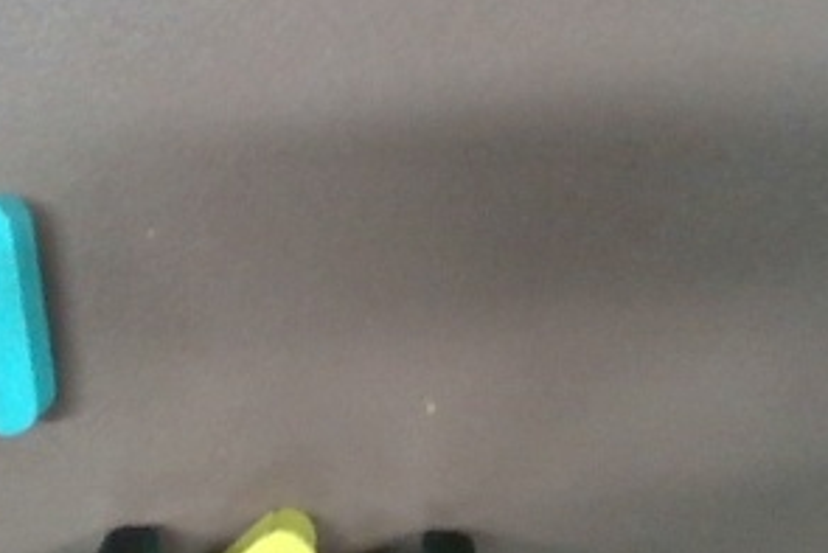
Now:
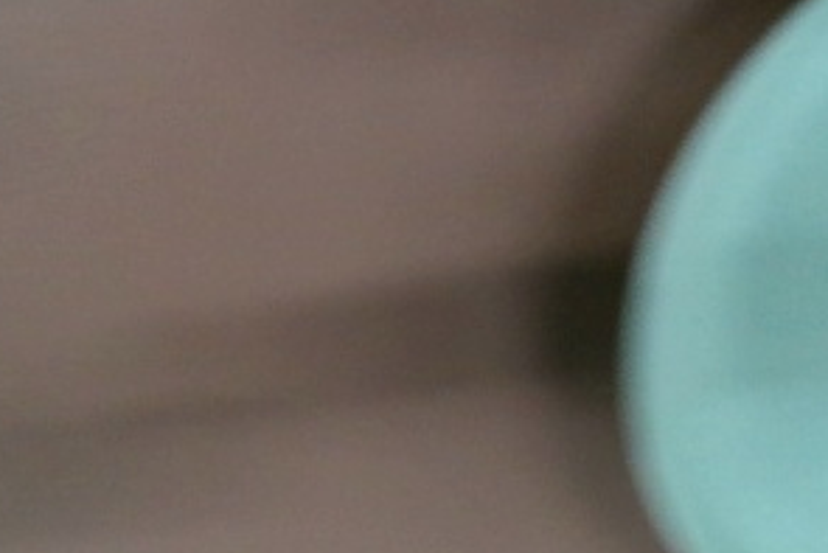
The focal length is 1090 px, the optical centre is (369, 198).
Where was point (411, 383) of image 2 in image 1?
out of view
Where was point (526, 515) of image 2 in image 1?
out of view
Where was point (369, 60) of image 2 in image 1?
out of view
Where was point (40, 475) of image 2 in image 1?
[362, 464]
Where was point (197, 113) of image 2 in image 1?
out of view
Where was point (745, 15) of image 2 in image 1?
out of view
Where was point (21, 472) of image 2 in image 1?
[330, 457]
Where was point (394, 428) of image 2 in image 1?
out of view
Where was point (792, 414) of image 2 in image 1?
out of view
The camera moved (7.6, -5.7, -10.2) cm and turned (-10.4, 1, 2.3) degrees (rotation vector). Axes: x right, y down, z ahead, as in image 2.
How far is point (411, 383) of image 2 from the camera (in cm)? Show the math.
Same point in image 1: out of view, so can't triangulate
Depth by eye ≈ 25.4 cm
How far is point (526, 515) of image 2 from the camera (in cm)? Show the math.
Same point in image 1: out of view, so can't triangulate
Depth by eye ≈ 26.7 cm
